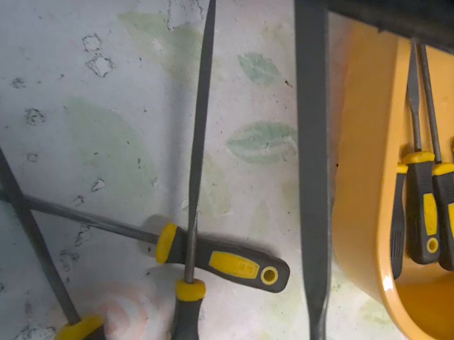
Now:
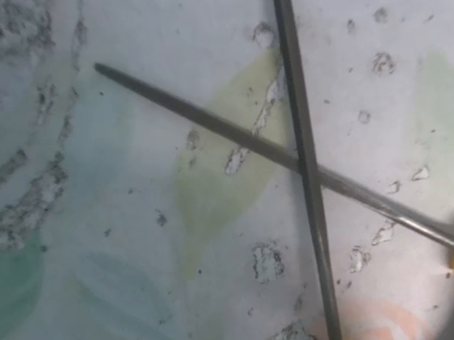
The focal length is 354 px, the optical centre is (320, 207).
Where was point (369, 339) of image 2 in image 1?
[100, 312]
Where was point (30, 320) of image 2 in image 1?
out of view
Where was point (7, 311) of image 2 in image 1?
out of view
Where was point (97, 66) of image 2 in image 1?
out of view
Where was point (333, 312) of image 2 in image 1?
[59, 304]
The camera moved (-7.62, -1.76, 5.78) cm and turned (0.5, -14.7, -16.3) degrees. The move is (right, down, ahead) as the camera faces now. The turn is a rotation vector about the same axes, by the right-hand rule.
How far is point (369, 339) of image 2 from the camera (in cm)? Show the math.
Match in image 1: (100, 312)
Lens distortion: small, but non-square pixels can throw off triangulation
Estimated depth ~ 11.1 cm
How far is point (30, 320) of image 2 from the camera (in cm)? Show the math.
Match in image 1: out of view, so can't triangulate
Estimated depth ~ 9.8 cm
